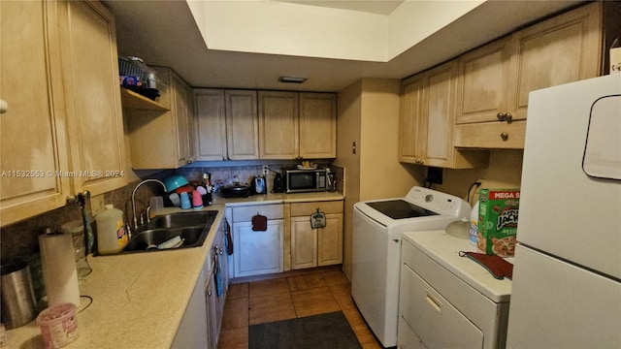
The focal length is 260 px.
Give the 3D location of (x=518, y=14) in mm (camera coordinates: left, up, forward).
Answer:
(-985, 760, 1244)

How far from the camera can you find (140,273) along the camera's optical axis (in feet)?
3.99

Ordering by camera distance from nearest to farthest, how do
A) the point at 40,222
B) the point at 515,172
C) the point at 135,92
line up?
the point at 40,222, the point at 135,92, the point at 515,172

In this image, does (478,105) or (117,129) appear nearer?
(117,129)

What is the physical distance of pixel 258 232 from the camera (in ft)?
8.82

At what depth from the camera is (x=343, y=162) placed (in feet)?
9.51

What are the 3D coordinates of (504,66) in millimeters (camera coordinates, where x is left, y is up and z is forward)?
(-1078, 603, 1465)

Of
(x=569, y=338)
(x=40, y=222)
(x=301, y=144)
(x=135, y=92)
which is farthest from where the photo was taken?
(x=301, y=144)

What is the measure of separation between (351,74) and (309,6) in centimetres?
68

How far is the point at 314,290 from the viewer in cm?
263

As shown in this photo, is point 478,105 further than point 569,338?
Yes

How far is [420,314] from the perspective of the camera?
5.12 feet

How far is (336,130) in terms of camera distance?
3070 millimetres

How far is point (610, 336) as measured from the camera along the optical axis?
66cm

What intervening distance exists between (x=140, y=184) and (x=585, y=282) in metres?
2.33

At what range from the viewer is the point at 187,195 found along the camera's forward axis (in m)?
2.43

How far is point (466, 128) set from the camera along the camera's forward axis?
68.0 inches

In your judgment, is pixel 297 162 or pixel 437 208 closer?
pixel 437 208

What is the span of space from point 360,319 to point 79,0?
255 cm

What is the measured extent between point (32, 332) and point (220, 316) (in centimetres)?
129

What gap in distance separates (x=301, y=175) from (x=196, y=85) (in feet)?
4.72

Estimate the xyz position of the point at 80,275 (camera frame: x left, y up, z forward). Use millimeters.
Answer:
(1029, -453, 1175)

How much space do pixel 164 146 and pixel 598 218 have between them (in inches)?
91.7
